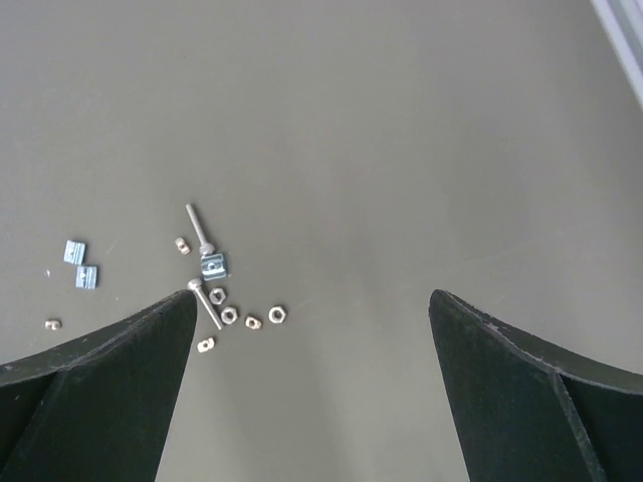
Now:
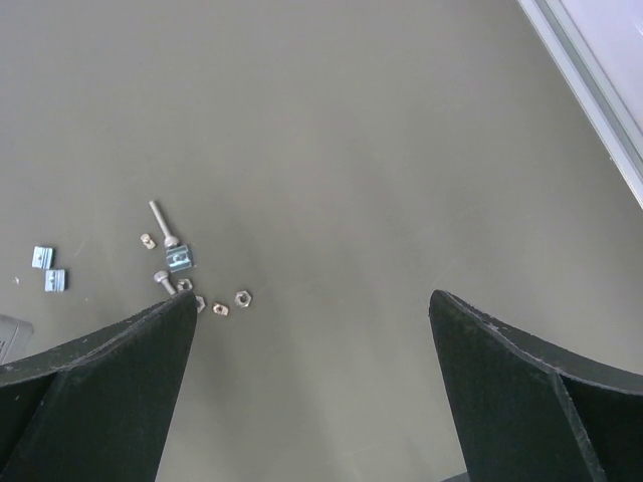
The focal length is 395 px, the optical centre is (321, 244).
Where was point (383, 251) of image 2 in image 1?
[427, 279]
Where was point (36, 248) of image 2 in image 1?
[68, 242]
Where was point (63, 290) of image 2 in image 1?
[94, 288]
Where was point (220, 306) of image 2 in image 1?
[253, 320]
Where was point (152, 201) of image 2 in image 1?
[188, 204]
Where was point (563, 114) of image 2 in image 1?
[635, 150]
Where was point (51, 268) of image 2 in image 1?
[83, 264]
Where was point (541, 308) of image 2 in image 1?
[589, 354]
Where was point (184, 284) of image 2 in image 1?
[217, 294]
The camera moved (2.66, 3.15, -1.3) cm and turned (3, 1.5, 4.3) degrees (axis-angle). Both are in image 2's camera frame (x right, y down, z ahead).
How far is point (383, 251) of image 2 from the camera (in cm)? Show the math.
Same point in image 1: (427, 279)
Lens distortion: small
Without the rotation = (427, 279) rotated by (-3, -1.5, -4.3) degrees = (420, 292)
Parallax in y = 292 − 251 = 41 px
Pixels from centre = 292 − 244 = 48 px
Depth = (focal length × move down − pixels from centre × move ahead) ÷ parallax = (395 × 3.15 − 48 × (-1.3)) ÷ 41 = (1244.25 − (-62.4)) ÷ 41 = 1306.65 ÷ 41 = 31.9 cm
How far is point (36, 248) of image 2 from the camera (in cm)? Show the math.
Same point in image 1: (68, 242)
Lens distortion: small
Without the rotation = (68, 242) rotated by (-3, -1.5, -4.3) degrees = (54, 283)
Parallax in y = 283 − 248 = 35 px
Pixels from centre = 283 − 244 = 39 px
Depth = (focal length × move down − pixels from centre × move ahead) ÷ parallax = (395 × 3.15 − 39 × (-1.3)) ÷ 35 = (1244.25 − (-50.7)) ÷ 35 = 1294.95 ÷ 35 = 37.0 cm
